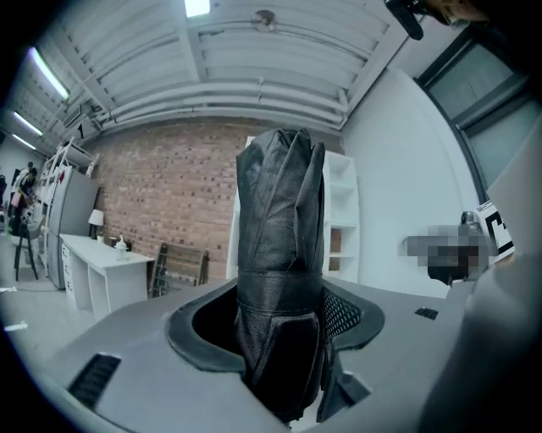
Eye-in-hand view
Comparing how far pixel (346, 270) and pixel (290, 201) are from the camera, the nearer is pixel (290, 201).
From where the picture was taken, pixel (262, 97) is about 42.1 inches away.
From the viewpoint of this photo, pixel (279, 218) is 3.0 inches away.
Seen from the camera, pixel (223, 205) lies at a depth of 45.0 inches.
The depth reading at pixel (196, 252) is 40.8 inches.
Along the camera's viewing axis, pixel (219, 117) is 51.2 inches out.
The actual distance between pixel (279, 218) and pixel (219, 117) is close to 73.5 inches.
